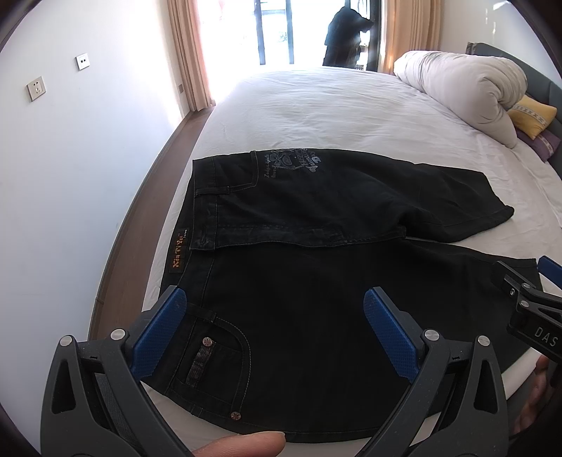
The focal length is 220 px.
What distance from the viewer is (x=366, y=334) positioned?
21.2 cm

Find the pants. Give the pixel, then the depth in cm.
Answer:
[316,281], 25.1 cm

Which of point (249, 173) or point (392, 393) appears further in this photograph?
point (249, 173)

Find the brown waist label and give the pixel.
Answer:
(178, 254)

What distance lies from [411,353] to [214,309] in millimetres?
218

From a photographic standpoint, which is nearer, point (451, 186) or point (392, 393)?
point (392, 393)

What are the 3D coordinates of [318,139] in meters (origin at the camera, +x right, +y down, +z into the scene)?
(0.096, -0.205, 0.460)

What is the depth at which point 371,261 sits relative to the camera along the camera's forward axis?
0.871 ft

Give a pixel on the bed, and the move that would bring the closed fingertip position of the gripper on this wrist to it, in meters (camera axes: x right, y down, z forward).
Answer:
[316,113], offset (0.121, -0.383, 0.447)

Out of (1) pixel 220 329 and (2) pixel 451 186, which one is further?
(2) pixel 451 186

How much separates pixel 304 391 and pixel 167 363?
157 millimetres

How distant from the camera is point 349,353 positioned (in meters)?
0.20

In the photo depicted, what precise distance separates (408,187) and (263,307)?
0.33 meters

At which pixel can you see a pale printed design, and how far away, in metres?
(292, 160), 0.395 metres

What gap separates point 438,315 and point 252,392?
0.25 m

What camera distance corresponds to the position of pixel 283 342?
0.701ft

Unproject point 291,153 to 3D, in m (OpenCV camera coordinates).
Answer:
(0.029, -0.150, 0.409)

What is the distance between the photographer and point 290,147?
1.418 feet

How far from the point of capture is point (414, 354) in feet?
0.21

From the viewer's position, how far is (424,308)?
22.1 centimetres

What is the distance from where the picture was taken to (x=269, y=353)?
207 millimetres
